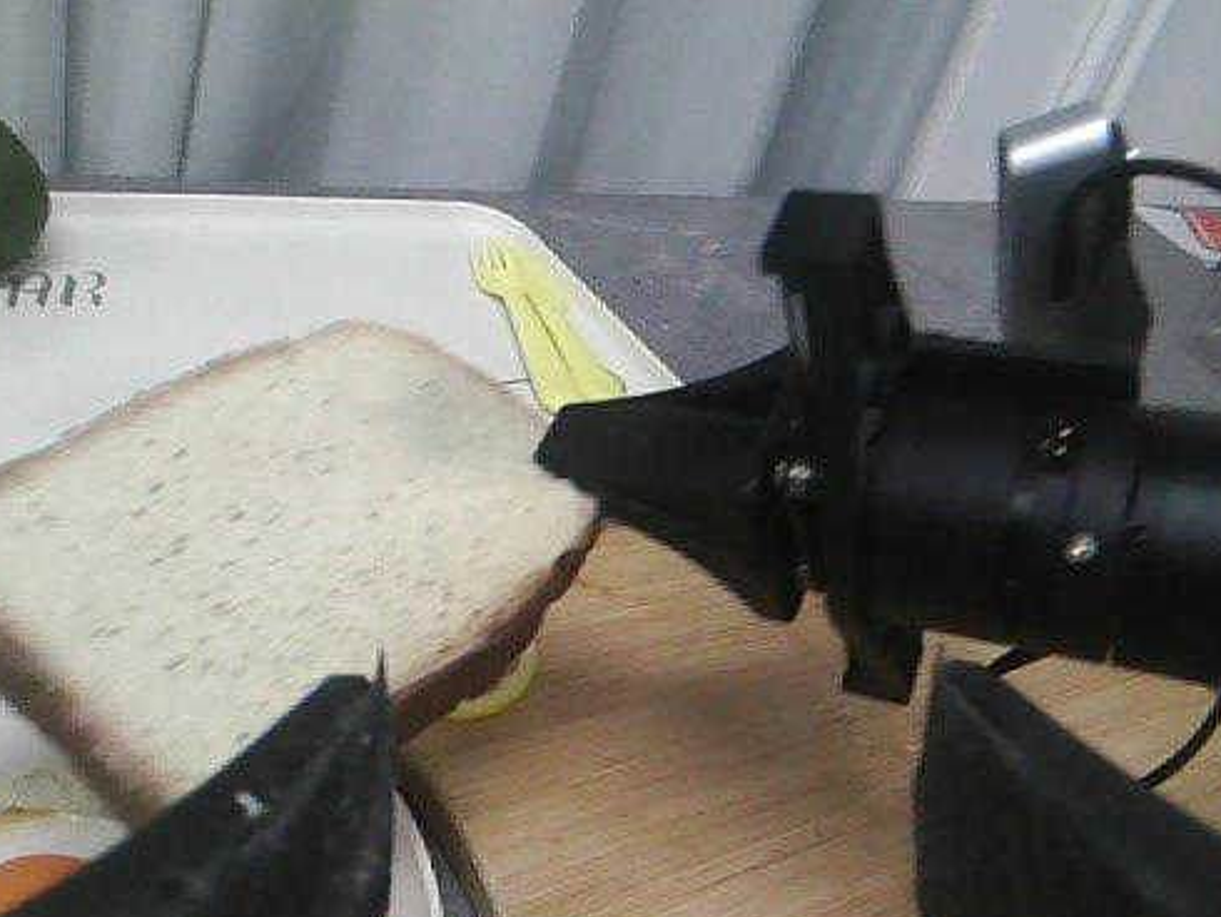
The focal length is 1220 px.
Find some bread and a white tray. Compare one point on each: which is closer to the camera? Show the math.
Bread: at (330, 502), depth: about 26.7 cm
White tray: at (140, 290), depth: about 54.7 cm
Depths: 26.7 < 54.7
Answer: bread
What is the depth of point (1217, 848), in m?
0.078
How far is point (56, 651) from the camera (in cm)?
23.2
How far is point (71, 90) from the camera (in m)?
0.617
